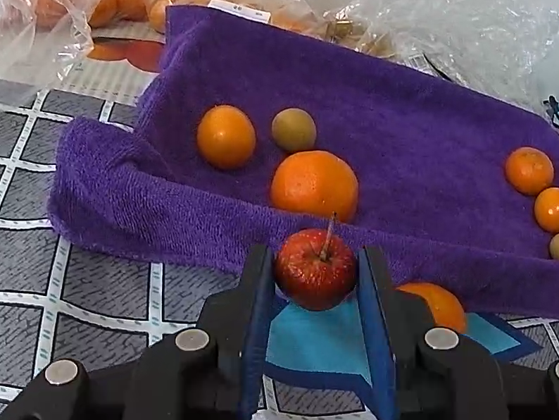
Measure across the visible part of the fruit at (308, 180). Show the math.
True span ≈ 3.9 cm
Edge pixels: (274, 174), (358, 191)
Span in pixels = √((358 − 274)² + (191 − 174)²) = 86 px
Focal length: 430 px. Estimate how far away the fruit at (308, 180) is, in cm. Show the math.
Depth = focal length × true span / span in pixels = 430 × 3.9 / 86 = 19.5 cm
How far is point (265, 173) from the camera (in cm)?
24.0
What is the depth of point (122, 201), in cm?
16.0
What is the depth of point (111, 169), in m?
0.158
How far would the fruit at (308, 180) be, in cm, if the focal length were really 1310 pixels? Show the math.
Depth = focal length × true span / span in pixels = 1310 × 3.9 / 86 = 59.4 cm
